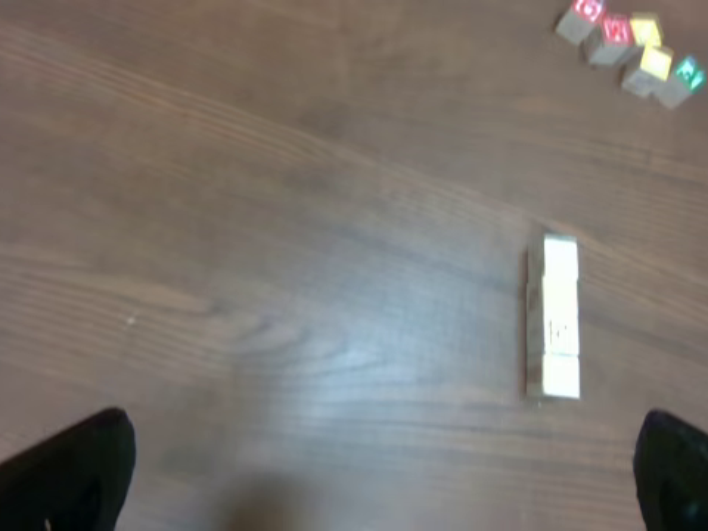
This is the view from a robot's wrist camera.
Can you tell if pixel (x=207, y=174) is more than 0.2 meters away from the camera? Yes
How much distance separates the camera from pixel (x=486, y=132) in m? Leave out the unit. 0.431
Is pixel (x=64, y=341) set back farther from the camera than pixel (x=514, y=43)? No
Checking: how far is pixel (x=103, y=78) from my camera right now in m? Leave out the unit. 0.393
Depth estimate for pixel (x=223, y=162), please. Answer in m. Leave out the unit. 0.388
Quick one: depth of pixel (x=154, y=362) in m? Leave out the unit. 0.343
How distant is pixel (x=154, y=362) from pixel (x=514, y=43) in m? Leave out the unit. 0.431
